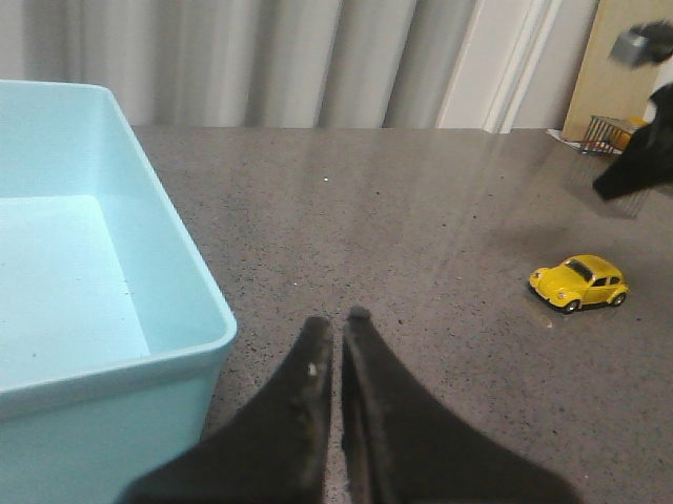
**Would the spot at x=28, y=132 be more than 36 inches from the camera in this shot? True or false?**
False.

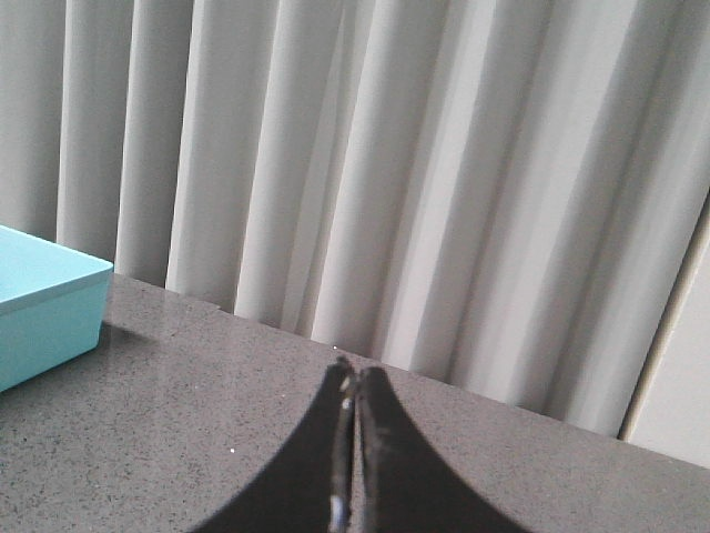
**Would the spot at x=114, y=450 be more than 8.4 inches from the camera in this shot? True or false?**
True.

